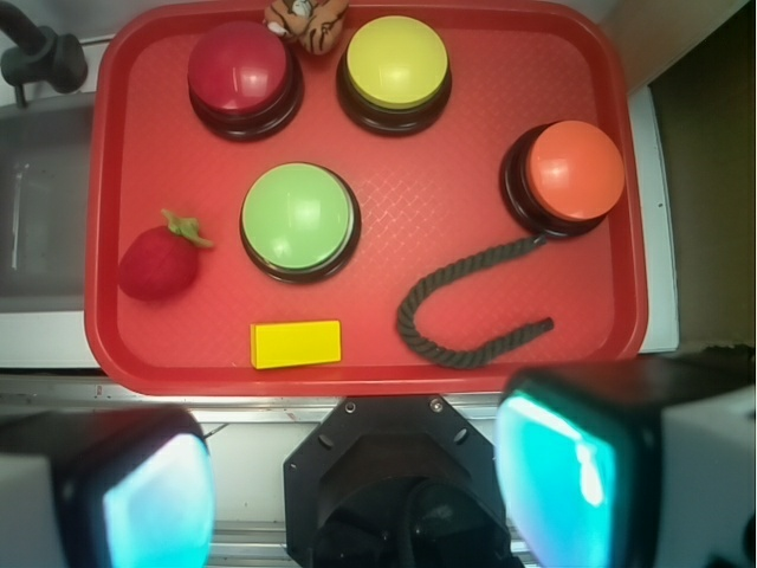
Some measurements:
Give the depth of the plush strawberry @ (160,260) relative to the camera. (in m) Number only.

0.25

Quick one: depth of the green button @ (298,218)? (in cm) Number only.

26

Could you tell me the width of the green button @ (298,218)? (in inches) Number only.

3

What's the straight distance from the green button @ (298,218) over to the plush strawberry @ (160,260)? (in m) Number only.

0.09

